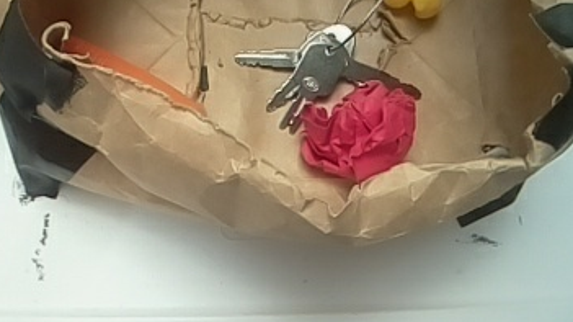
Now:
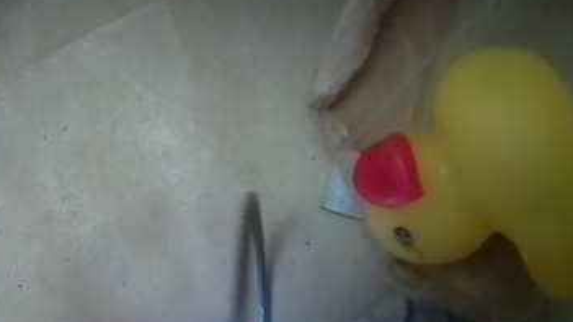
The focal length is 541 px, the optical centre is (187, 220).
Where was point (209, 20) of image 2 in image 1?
out of view
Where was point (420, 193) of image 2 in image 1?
out of view
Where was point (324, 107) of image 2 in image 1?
out of view
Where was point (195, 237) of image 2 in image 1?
out of view
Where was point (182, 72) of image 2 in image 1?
out of view
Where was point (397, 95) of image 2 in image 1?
out of view
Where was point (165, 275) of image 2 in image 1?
out of view
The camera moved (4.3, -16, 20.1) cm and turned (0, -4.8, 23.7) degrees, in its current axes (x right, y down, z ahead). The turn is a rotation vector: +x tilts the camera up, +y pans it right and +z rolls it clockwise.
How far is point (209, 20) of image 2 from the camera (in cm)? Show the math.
Same point in image 1: out of view, so can't triangulate
Depth by eye ~ 9.0 cm
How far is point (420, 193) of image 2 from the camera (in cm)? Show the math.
Same point in image 1: out of view, so can't triangulate
Depth by eye ~ 6.5 cm
